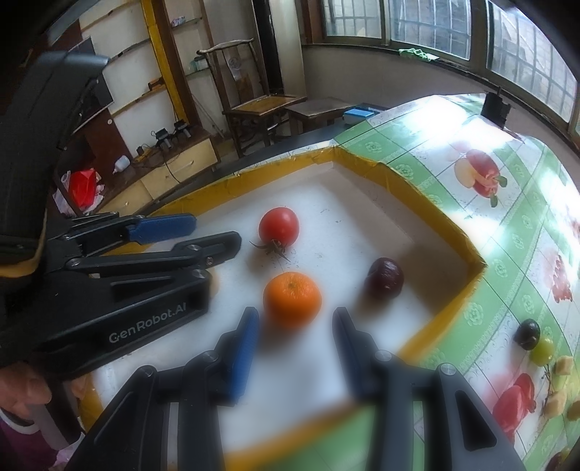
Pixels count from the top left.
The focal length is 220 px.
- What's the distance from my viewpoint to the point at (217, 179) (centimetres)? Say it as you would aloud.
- twenty-six centimetres
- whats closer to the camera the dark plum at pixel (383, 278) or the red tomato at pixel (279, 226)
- the dark plum
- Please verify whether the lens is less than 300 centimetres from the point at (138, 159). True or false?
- true
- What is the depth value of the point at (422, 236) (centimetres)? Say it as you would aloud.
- sixteen centimetres
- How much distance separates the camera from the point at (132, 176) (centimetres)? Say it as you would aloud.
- one hundred twenty-five centimetres
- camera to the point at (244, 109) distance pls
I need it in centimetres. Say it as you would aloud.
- one hundred nineteen centimetres
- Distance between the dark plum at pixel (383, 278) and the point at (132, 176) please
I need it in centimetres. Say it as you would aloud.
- one hundred seventy-five centimetres
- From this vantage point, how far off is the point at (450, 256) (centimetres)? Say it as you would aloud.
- fourteen centimetres
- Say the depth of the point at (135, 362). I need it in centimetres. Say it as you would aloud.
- thirteen centimetres
